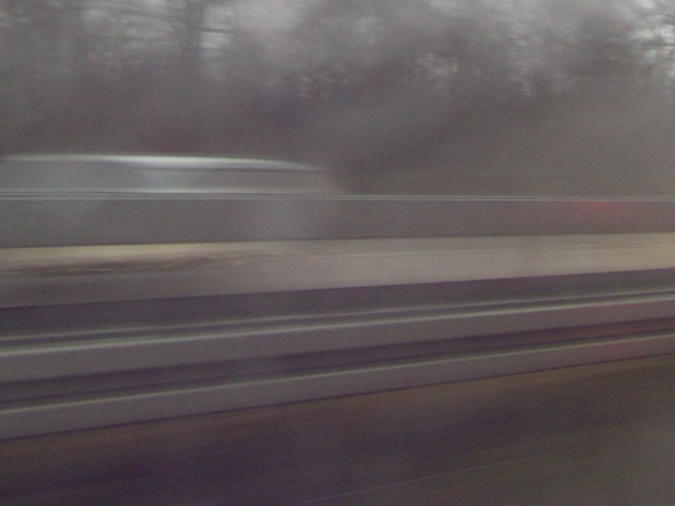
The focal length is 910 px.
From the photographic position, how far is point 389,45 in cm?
3941

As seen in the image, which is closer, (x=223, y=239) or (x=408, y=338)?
(x=223, y=239)

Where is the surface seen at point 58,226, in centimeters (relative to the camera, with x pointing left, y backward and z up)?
(107, -344, 10)

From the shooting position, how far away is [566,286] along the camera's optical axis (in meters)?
5.40

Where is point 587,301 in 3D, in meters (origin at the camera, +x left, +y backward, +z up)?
(-1.29, -4.91, -0.24)

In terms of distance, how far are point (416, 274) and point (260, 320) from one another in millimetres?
1046

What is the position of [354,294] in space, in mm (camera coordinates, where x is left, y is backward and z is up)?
(-83, -4916, -211)

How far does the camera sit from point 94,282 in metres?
4.03

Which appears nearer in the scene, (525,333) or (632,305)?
(525,333)

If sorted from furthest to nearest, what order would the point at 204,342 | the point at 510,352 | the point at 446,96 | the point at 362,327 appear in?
the point at 446,96 → the point at 510,352 → the point at 362,327 → the point at 204,342

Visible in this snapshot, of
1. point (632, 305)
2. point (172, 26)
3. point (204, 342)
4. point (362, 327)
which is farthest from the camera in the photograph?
point (172, 26)

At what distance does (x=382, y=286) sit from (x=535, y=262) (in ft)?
4.02

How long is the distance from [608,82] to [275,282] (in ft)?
149

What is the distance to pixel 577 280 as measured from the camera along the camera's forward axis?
5950mm

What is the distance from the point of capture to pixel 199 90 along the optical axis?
119ft

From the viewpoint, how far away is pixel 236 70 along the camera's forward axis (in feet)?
108

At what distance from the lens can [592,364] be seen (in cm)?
557

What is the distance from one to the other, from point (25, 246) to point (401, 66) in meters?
39.0

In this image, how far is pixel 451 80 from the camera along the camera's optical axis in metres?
47.2

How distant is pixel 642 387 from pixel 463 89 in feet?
139

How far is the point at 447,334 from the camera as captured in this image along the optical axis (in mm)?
4310

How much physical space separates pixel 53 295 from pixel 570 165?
39418 mm

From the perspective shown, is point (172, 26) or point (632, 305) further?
point (172, 26)
